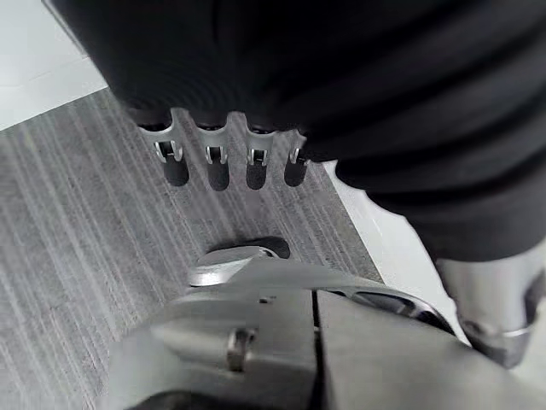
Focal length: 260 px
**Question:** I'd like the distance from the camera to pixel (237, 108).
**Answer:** approximately 7.2 cm

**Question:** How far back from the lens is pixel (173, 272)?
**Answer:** approximately 59.7 cm

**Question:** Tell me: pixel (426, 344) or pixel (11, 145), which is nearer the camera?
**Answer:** pixel (426, 344)

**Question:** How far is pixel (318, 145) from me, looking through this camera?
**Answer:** approximately 6.7 cm

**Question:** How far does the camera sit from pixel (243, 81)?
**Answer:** approximately 6.0 cm

